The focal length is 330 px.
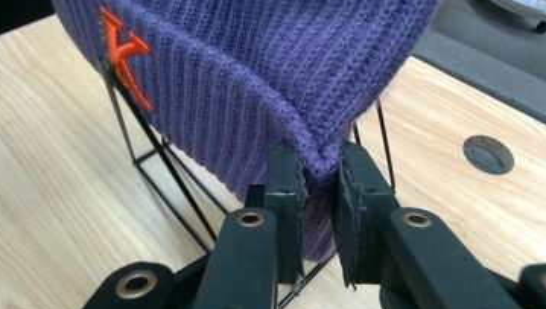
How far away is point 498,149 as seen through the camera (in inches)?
12.88

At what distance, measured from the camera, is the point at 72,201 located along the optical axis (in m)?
0.30

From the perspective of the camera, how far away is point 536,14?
1.34 m

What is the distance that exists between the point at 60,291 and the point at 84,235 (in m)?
0.04

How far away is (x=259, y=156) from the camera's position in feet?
0.34

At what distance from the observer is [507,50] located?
1321 millimetres

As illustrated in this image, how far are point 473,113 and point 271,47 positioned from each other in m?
0.31

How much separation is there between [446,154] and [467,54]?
124.4 centimetres

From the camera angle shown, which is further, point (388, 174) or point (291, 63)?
point (388, 174)

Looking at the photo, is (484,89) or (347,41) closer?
(347,41)

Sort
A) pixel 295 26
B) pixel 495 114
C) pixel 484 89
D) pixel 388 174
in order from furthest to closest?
pixel 484 89 > pixel 495 114 > pixel 388 174 > pixel 295 26

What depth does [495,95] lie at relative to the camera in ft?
3.88

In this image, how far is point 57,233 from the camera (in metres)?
0.28

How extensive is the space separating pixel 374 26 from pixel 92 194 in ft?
0.96

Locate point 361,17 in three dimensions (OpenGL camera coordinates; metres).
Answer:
(0.027, 0.042, -0.099)

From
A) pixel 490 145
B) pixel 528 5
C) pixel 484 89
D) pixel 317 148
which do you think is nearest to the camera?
pixel 317 148

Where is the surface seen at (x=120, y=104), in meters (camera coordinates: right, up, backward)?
(-0.167, 0.056, -0.370)

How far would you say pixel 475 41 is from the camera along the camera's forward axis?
1.36 metres

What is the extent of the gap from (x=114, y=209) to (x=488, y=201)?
335 millimetres

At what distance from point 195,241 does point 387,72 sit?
0.742ft

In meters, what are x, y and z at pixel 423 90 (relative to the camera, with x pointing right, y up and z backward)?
(0.177, 0.075, -0.377)

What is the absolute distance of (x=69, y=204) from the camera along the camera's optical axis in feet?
0.98

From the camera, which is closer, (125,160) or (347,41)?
(347,41)
